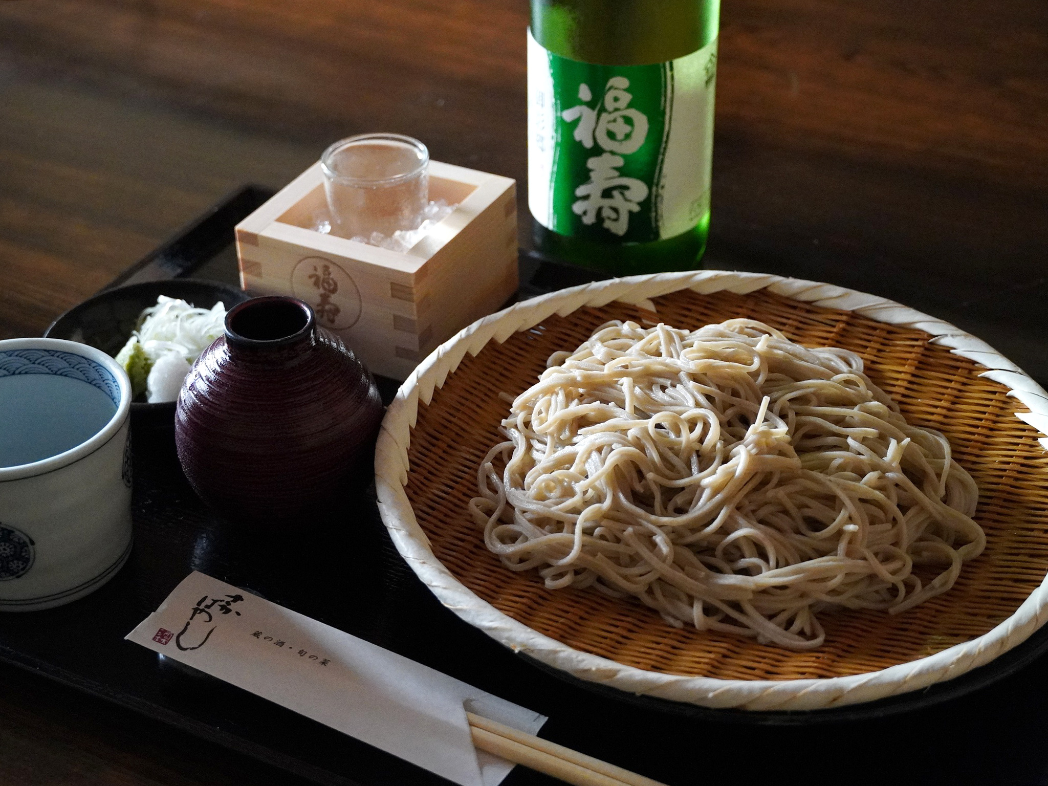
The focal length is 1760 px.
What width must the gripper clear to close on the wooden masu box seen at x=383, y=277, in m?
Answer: around 0.090m
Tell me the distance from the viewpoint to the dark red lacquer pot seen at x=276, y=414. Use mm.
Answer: around 616mm
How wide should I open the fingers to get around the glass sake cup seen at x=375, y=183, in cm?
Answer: around 4.8cm
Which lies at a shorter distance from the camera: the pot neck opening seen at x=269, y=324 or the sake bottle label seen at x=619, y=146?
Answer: the pot neck opening
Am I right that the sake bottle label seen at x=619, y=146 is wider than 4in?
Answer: nope
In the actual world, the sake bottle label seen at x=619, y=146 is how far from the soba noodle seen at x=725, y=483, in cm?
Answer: around 18.5cm
